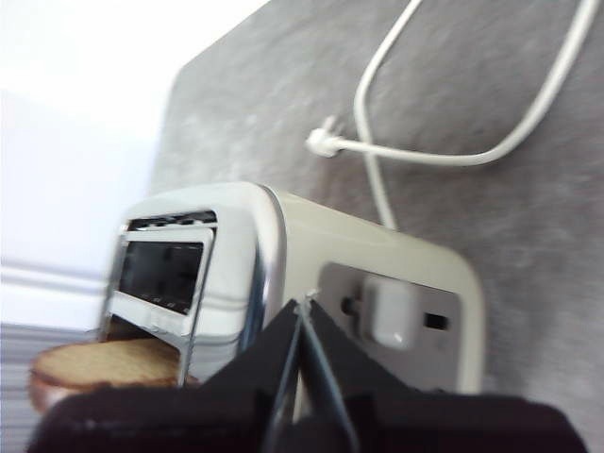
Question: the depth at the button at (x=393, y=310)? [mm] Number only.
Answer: 170

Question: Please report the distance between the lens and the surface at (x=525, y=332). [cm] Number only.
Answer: 25.9

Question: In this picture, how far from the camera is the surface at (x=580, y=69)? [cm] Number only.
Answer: 26.5

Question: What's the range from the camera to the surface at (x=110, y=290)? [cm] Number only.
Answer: 32.0

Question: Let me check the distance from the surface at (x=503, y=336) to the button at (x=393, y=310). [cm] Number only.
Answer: 13.7

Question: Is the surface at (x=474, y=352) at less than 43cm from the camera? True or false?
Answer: true

